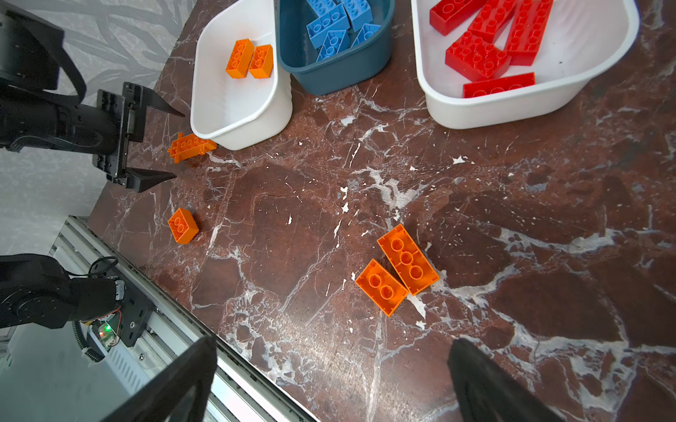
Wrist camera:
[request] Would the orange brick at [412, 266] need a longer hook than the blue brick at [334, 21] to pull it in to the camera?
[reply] no
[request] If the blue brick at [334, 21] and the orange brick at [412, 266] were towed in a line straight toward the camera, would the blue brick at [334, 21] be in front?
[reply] no
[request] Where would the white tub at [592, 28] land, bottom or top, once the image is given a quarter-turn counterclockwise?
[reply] top
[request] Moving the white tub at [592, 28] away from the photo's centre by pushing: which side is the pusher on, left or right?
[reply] left
